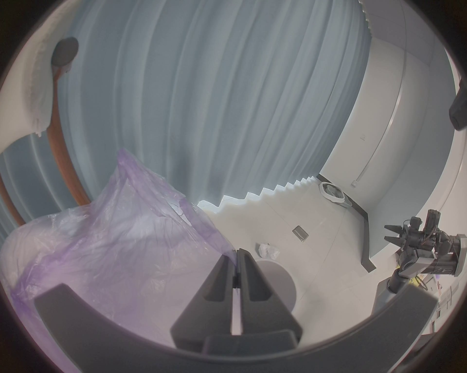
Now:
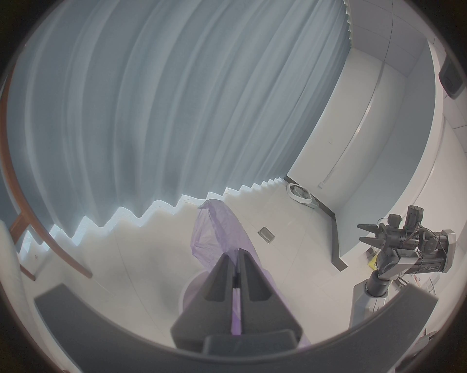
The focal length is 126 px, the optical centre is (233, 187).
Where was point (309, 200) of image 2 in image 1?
[342, 199]
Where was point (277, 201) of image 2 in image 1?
[310, 200]
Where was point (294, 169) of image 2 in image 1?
[326, 167]
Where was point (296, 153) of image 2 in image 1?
[328, 151]
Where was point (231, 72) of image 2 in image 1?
[267, 82]
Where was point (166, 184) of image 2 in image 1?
[212, 187]
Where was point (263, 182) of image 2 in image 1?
[296, 181]
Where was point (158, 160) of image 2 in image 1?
[205, 166]
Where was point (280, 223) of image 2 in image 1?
[313, 222]
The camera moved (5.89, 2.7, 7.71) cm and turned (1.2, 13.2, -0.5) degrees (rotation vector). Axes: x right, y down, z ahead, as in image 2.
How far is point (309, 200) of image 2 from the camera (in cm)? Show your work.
Match in image 1: (342, 199)
Lens distortion: too large to triangulate
Depth: about 161.8 cm
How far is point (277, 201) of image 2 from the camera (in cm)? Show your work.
Match in image 1: (310, 200)
Lens distortion: too large to triangulate
Depth: about 139.7 cm
